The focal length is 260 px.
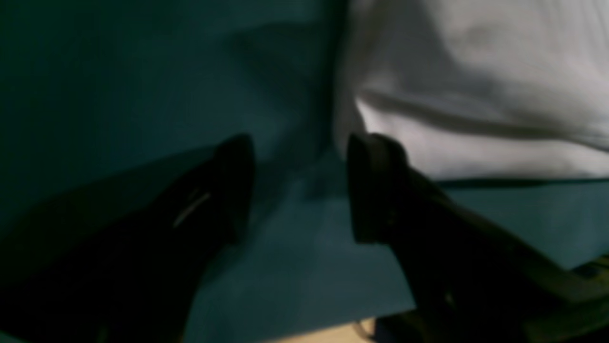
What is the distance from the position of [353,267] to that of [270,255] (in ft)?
0.157

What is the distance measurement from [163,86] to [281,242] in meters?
0.086

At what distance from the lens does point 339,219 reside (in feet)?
0.453

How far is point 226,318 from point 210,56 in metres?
0.119

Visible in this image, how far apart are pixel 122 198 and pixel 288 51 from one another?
0.096 meters

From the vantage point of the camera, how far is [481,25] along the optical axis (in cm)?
13.7

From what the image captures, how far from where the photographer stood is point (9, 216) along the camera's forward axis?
0.093m

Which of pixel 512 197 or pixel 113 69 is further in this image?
pixel 512 197

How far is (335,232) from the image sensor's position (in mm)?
138

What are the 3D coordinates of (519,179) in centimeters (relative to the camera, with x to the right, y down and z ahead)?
(14.9, 0.4, 18.1)

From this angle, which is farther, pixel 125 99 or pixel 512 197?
pixel 512 197

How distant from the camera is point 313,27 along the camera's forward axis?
0.407 feet

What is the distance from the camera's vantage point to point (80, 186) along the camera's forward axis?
0.099 metres

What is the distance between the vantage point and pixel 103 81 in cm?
9.8

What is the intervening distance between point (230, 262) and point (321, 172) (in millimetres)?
61

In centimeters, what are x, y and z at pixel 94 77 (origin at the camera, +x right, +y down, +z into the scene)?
(-8.2, -3.7, 9.7)

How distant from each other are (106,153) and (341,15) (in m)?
0.123

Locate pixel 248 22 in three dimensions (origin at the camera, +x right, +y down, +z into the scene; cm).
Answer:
(-2.7, -6.7, 11.4)

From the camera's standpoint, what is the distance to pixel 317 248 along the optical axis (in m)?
0.136

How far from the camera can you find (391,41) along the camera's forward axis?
0.403 feet

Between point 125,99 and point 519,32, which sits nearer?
point 125,99
